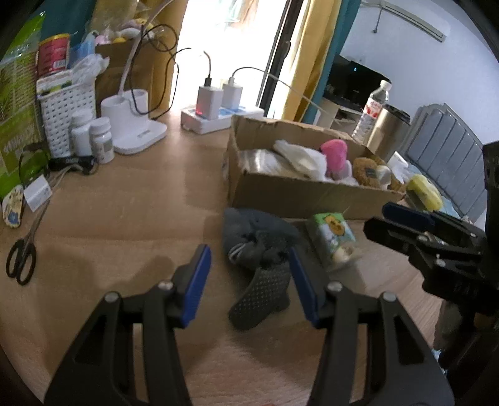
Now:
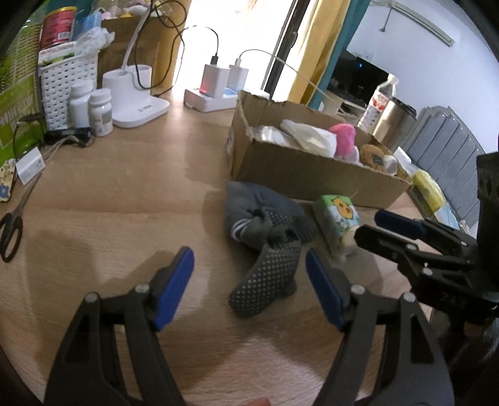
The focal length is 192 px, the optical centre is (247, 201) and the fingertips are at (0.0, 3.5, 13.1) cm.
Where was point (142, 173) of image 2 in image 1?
[144, 201]
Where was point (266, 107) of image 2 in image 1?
[259, 130]
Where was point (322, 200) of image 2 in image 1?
[314, 219]
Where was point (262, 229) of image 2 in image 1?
[256, 252]
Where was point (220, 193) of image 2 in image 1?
[218, 218]
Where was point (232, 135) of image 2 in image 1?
[227, 161]
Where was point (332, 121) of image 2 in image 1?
[325, 136]
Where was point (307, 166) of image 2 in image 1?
[297, 190]
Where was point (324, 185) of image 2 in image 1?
[316, 203]
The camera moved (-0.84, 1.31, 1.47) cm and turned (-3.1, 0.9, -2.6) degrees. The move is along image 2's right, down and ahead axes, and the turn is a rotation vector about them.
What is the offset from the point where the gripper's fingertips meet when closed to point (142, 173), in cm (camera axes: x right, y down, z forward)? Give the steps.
Match in image 1: (144, 201)
Lens distortion: too large to triangulate
Depth by eye ≈ 17.5 cm
Right of the camera ≈ -11.0 cm
Down from the camera ≈ -2.9 cm
From the fingertips = (right, down, depth) − fingertips = (-11.0, -2.9, 17.5) − (0.0, 3.5, 13.1) = (-11.0, -6.4, 4.4) cm
Between the fingers? no
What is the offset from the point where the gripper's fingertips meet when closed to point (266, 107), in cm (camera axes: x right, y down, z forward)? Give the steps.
Match in image 1: (259, 130)
Lens distortion: too large to triangulate
Depth by eye ≈ 23.7 cm
Right of the camera ≈ 2.5 cm
Down from the camera ≈ -12.7 cm
From the fingertips = (right, down, depth) − fingertips = (2.5, -12.7, 23.7) − (0.0, 3.5, 13.1) = (2.5, -16.2, 10.6) cm
Between the fingers? no
